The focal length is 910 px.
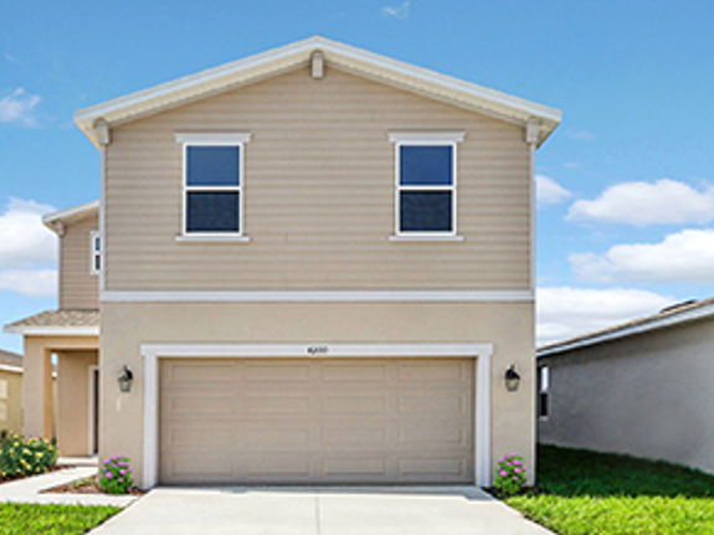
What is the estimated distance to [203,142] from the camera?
13.0m

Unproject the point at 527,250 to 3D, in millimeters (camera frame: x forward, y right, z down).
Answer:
(13053, 2408, -247)

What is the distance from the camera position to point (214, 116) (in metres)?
13.1

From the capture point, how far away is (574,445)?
67.2 ft

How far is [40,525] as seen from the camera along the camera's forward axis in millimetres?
9614

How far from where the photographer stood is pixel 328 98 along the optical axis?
13.2 metres

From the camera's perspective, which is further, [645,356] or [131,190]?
[645,356]

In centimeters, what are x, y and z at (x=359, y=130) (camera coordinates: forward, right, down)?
(1314, 3, -196)

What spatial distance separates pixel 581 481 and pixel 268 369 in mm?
4773

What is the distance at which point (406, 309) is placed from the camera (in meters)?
12.9

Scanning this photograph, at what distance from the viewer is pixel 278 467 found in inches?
510

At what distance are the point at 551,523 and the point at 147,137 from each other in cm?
752

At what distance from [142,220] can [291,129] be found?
2.49 m

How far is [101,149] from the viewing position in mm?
12956

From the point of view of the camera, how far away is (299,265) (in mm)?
12868

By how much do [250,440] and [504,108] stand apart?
5.94m

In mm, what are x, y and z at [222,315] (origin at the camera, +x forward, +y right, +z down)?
(12813, -1892, 683)

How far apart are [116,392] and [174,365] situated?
2.94 feet

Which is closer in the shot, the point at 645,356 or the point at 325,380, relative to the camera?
the point at 325,380

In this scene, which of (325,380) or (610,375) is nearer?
(325,380)

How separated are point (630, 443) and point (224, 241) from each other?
8985mm
